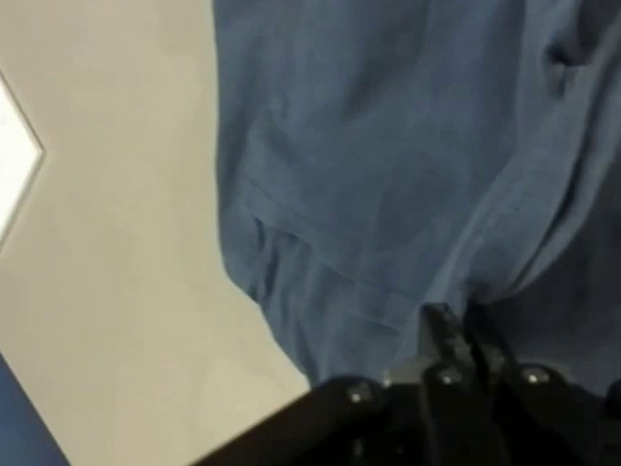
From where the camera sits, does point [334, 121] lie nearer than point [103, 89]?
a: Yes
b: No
a
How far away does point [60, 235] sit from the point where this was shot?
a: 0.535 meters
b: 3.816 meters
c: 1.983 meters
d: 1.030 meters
a
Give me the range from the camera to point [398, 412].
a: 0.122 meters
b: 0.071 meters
a
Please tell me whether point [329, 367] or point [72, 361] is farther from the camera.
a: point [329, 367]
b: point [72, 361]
b
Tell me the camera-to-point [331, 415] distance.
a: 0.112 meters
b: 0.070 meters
a
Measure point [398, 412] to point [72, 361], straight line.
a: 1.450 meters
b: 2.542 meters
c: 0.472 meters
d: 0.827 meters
c
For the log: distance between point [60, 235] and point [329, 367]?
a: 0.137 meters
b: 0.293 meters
b
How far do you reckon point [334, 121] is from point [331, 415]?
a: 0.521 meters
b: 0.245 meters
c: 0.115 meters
b
